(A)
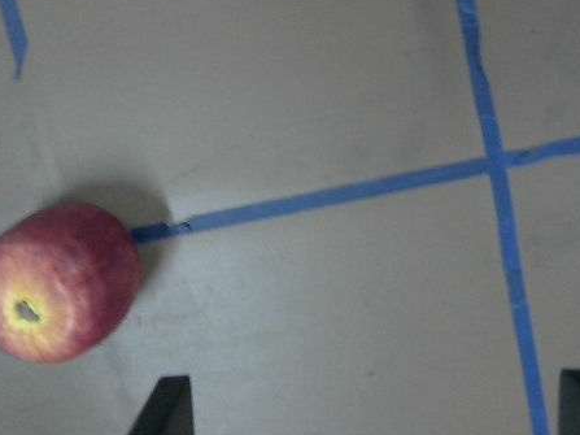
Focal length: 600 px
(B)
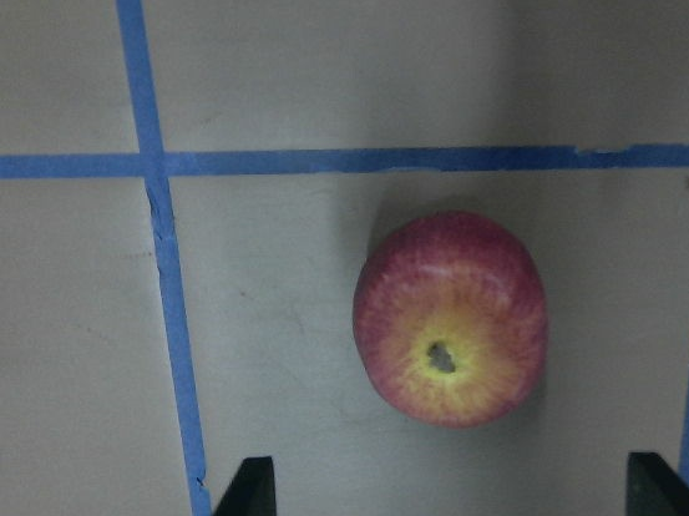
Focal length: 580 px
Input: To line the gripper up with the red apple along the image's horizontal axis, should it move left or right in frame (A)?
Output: left
